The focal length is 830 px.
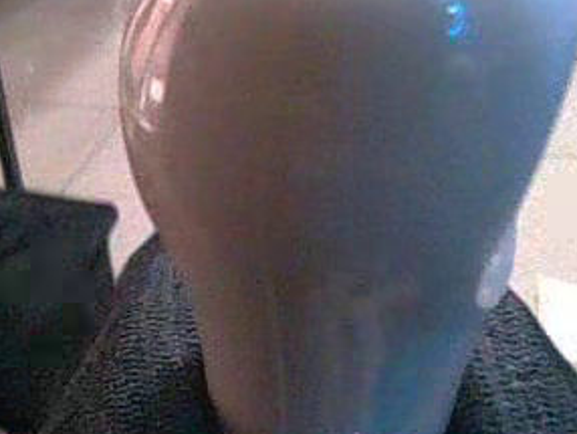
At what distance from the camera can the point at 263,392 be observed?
0.058 metres

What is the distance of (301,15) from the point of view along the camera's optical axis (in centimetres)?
5.1

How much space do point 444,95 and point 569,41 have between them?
0.012 m

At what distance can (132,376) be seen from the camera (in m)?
0.064

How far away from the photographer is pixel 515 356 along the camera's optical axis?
0.071 m

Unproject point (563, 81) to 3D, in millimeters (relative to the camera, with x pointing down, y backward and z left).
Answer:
(-10, -59, -19)

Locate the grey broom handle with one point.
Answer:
(358, 128)

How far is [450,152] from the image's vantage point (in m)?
0.055

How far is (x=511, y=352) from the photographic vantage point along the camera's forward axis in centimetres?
7.1

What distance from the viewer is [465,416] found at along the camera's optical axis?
7.0 centimetres

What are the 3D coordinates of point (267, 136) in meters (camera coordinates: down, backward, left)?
(-0.005, -0.054, 0.001)

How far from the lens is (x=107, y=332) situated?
0.236ft
